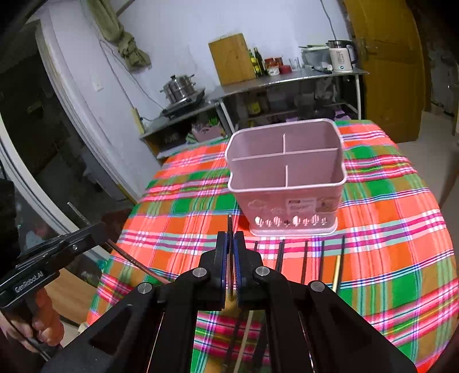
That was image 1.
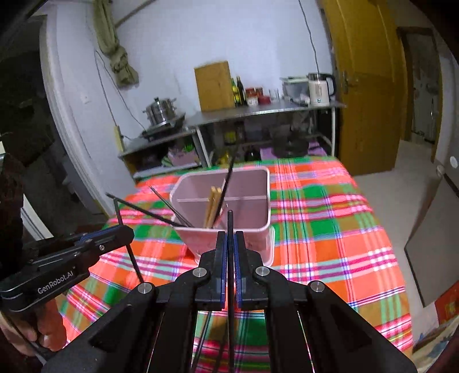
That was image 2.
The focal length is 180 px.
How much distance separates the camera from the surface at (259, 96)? 130 centimeters.
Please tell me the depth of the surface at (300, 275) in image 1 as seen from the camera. 21 centimeters.
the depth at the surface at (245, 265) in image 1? 8 centimeters.
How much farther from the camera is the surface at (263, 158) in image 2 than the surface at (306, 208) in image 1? 116 centimeters.
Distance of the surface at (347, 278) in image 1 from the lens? 17 centimeters.
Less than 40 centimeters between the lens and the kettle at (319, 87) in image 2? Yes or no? No.
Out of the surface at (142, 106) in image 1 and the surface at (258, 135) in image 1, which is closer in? The surface at (258, 135) in image 1.
